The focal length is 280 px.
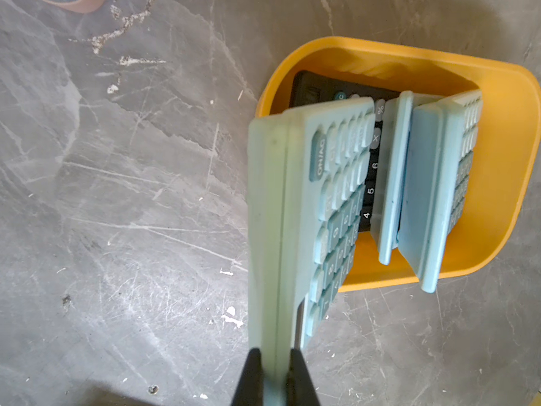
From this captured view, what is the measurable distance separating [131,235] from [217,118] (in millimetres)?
112

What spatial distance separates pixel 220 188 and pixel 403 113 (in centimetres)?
14.7

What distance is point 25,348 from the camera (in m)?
0.228

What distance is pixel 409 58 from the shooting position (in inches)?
7.41

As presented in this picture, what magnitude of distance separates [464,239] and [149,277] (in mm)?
299

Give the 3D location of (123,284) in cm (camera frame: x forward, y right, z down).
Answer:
(23.7, -12.4, 6.5)

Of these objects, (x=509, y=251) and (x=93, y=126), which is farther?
(x=509, y=251)

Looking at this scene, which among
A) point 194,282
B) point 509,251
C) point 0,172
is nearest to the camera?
point 0,172

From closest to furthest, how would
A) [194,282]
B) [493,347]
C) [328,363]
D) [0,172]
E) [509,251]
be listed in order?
[0,172] < [194,282] < [328,363] < [509,251] < [493,347]

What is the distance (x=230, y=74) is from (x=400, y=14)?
0.516 feet

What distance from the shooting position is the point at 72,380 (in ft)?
0.809

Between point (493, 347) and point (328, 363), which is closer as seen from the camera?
point (328, 363)

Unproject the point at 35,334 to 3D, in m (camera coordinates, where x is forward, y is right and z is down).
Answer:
(0.227, -0.191, 0.100)

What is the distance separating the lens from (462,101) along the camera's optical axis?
20.1cm

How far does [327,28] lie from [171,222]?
195mm

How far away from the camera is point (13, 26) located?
0.573 ft

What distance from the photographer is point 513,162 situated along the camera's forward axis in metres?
0.255

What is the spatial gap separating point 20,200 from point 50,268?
0.053 m

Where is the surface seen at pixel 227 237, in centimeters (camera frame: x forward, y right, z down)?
(25.3, -3.8, 2.9)

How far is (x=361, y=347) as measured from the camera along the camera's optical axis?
34.1cm

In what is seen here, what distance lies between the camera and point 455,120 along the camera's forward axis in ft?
0.545

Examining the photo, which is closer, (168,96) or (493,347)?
(168,96)

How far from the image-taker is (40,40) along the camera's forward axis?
0.591 feet
